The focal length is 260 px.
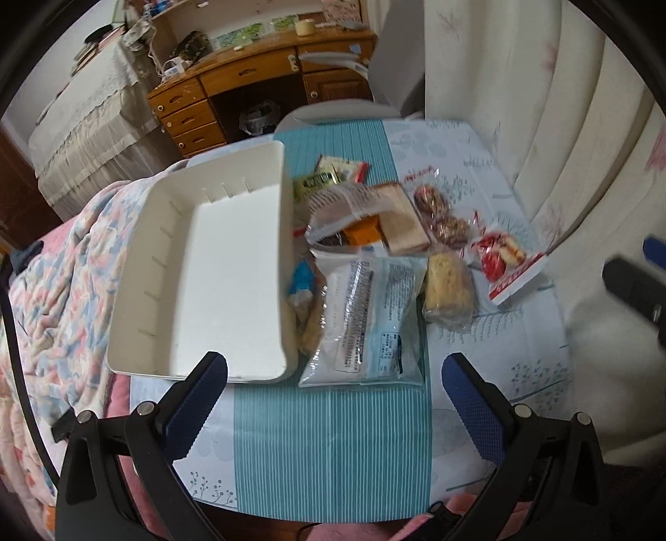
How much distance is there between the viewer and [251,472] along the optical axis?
270 mm

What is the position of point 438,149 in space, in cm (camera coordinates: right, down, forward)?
(23.1, -28.7, 46.7)

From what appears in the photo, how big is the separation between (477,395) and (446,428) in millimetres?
263

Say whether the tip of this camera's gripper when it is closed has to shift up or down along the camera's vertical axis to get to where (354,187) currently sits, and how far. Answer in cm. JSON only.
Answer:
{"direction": "up", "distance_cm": 16.9}

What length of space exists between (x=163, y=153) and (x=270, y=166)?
4.521 ft

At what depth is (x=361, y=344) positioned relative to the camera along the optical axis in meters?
0.264

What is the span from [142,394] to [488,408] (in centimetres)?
48.7

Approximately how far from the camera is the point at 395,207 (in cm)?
38.4

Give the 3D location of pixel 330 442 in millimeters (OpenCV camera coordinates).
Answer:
(-1, 206, 283)

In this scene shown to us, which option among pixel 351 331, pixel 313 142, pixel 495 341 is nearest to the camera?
pixel 351 331

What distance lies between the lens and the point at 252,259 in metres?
0.400

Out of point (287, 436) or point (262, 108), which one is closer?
point (287, 436)

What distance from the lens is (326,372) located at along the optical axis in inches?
10.37

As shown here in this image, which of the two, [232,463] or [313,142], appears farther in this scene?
[313,142]

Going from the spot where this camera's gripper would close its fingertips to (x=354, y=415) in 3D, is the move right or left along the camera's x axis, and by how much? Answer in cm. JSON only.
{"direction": "right", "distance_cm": 2.9}

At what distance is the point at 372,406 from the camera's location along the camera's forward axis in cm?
29.7

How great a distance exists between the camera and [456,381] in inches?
3.81

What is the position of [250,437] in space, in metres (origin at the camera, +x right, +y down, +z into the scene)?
(-0.111, 0.212, 0.293)

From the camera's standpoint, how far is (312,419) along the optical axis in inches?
11.72

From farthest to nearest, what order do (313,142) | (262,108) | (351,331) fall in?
(262,108)
(313,142)
(351,331)

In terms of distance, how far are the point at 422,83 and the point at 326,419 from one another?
27.48 inches

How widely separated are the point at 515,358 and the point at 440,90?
56.8 cm

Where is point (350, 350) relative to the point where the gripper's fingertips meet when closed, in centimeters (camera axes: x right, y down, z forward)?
(2.0, 3.7, 13.3)

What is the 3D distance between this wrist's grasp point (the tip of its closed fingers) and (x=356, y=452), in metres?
0.236

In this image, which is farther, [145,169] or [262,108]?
[262,108]

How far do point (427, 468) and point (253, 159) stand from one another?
1.827 ft

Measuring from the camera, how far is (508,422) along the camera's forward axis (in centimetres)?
5.9
